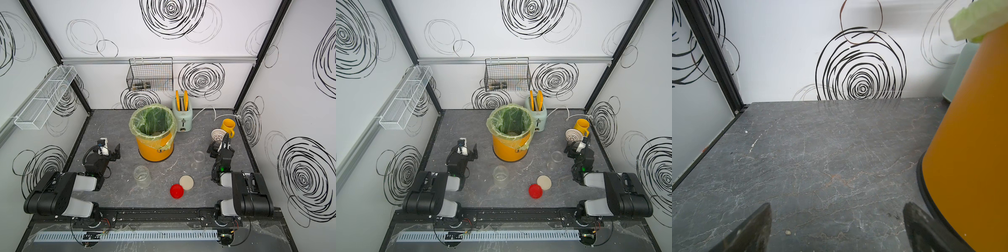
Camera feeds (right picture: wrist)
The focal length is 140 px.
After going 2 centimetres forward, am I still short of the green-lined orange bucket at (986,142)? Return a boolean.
True
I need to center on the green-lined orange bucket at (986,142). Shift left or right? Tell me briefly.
From the hand's current position, the green-lined orange bucket at (986,142) is to the right.
